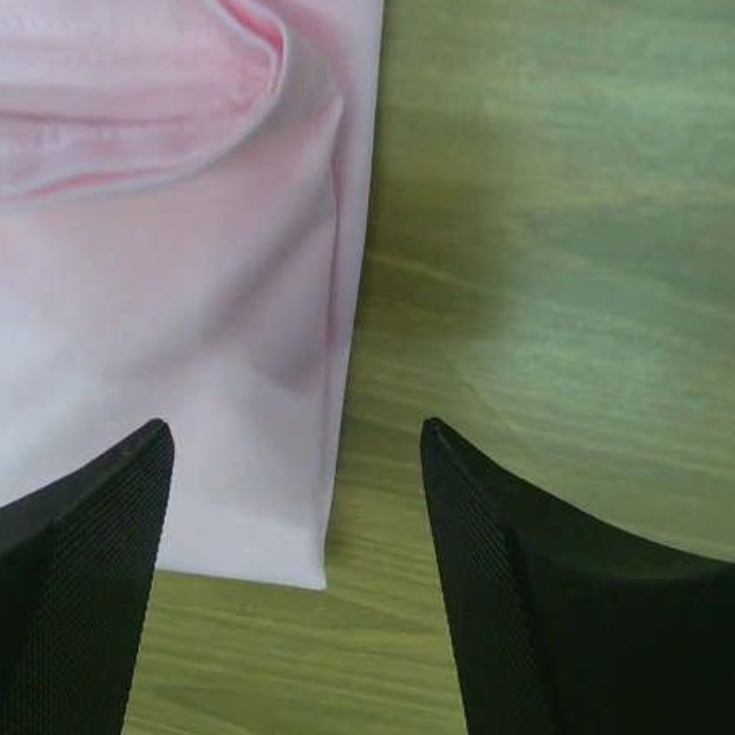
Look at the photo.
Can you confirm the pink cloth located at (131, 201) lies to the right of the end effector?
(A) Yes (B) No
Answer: B
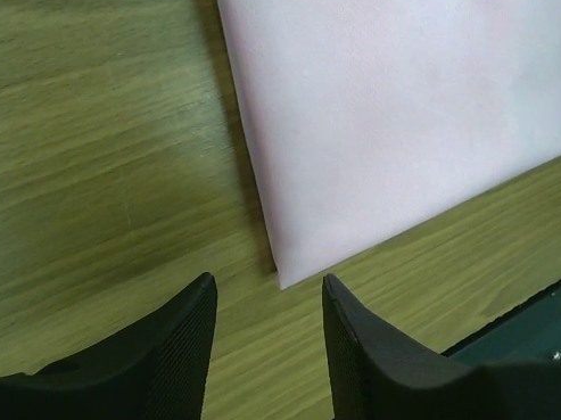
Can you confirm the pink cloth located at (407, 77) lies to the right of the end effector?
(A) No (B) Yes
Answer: B
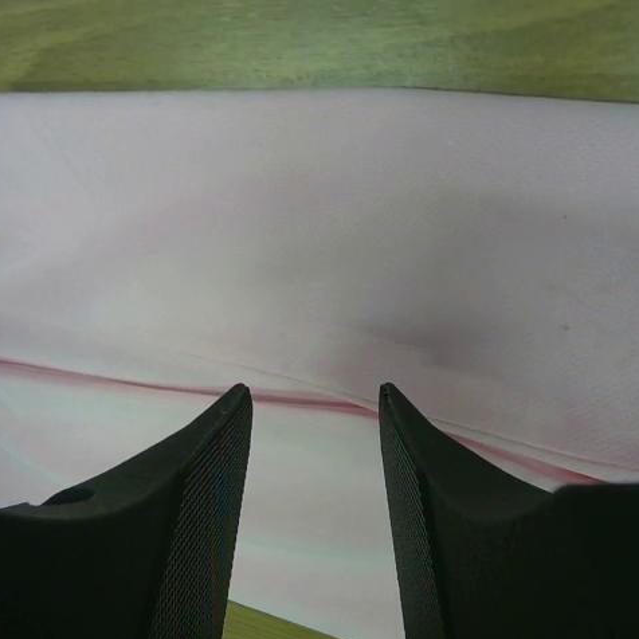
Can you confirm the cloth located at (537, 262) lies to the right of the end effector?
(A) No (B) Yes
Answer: B
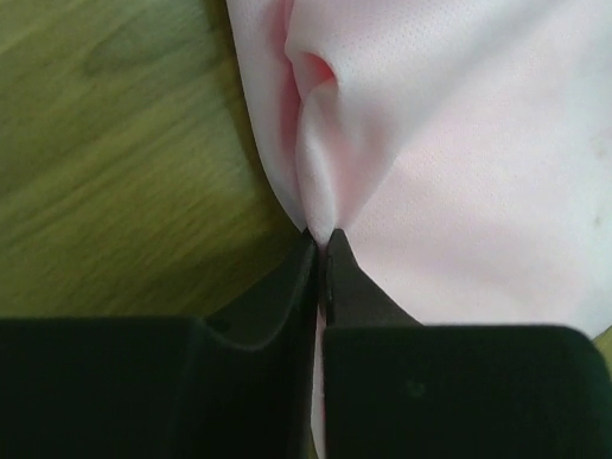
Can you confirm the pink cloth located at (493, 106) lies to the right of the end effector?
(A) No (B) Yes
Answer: B
